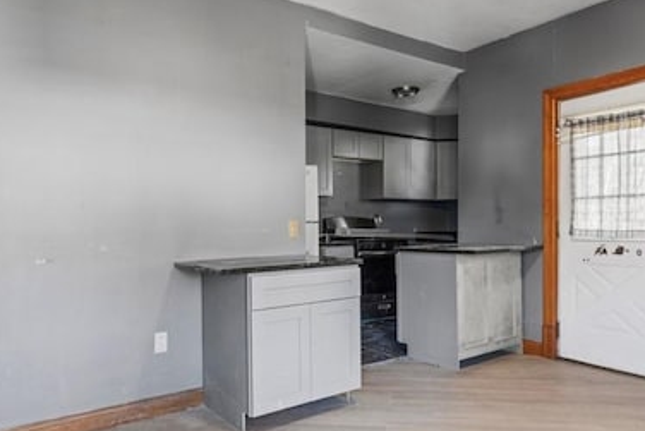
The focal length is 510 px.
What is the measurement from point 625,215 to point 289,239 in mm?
2315

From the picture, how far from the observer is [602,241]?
143 inches

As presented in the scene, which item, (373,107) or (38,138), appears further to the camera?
(373,107)

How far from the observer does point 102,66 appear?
8.69 feet

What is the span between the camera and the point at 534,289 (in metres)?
4.03

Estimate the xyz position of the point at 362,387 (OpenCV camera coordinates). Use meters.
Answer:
(0.26, 1.10, 3.21)

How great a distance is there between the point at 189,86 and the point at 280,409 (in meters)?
1.87

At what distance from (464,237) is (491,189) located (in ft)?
1.65

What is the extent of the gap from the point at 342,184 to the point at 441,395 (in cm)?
340

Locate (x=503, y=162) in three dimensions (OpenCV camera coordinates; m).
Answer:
(1.52, -0.44, 4.29)

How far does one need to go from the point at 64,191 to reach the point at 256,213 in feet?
3.67

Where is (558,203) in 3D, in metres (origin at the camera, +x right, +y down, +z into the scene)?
(1.81, -0.09, 3.93)

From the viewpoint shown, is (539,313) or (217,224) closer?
(217,224)

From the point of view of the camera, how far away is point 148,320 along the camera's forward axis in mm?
2753

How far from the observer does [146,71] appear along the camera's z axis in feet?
9.19

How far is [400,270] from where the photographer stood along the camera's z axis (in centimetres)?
401

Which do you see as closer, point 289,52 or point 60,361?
point 60,361

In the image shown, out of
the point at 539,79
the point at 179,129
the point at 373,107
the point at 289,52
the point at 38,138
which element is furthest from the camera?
the point at 373,107

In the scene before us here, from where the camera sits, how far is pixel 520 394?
3060 millimetres

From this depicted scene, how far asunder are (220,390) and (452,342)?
171 centimetres

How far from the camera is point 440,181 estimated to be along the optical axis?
21.5ft

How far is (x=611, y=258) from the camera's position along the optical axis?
3.59 meters

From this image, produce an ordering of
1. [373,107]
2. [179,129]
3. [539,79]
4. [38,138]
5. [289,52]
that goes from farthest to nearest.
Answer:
[373,107] > [539,79] > [289,52] > [179,129] > [38,138]
